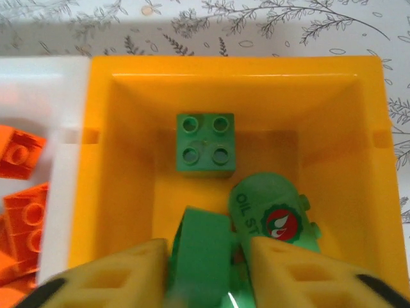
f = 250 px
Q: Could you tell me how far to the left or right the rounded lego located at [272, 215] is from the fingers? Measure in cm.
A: Right 3.4 cm.
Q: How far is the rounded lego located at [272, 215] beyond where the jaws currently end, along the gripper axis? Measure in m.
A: 0.036 m.
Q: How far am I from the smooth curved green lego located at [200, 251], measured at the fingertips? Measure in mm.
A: 14 mm.
